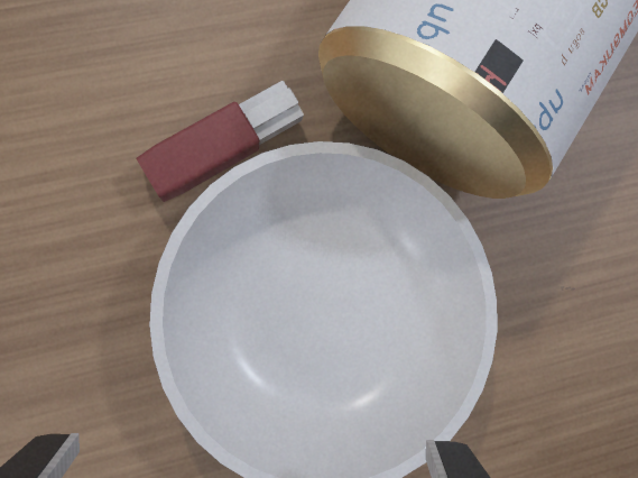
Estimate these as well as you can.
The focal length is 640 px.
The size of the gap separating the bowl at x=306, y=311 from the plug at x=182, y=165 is 0.9cm.
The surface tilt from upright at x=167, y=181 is 85°.
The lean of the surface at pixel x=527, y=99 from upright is 67°.
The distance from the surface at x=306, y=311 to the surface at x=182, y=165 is 5.3cm.
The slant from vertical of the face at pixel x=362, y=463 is 25°.
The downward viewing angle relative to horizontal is 82°.
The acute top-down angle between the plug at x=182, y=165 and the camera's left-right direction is 32°.
